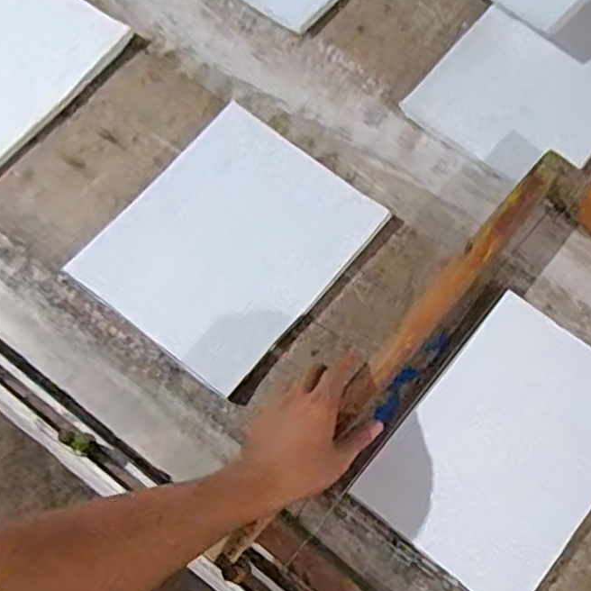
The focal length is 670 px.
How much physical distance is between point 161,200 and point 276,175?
126 millimetres

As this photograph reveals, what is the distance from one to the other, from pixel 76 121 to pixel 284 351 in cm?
36.4

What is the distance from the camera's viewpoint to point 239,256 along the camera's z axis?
2.424 feet

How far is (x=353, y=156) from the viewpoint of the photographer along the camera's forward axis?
0.778 metres

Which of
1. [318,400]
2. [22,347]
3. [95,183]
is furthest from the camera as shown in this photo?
[95,183]

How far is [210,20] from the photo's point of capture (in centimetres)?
85.7

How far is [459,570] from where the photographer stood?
0.594 m

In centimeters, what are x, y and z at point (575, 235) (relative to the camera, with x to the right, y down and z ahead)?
(31.0, -6.7, 71.0)

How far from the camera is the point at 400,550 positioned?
61.1 cm

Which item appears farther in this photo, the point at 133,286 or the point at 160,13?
the point at 160,13

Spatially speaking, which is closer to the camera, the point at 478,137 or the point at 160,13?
the point at 478,137

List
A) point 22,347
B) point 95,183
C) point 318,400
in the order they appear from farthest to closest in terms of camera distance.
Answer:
point 95,183 > point 22,347 > point 318,400

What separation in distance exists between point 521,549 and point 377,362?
8.84 inches

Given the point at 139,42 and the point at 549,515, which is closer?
the point at 549,515

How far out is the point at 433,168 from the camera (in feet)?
2.513

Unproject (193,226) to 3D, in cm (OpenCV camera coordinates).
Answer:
(-10.6, -7.2, 75.3)

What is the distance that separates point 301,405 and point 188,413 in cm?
15.8

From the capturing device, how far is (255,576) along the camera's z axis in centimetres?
58.2

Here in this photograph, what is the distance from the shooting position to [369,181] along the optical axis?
766 mm

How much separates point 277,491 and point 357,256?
291 millimetres

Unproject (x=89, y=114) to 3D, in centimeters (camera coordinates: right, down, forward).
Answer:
(-22.6, -20.0, 82.1)

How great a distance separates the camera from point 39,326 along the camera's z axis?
2.406ft

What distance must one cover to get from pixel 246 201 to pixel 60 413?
0.287 meters
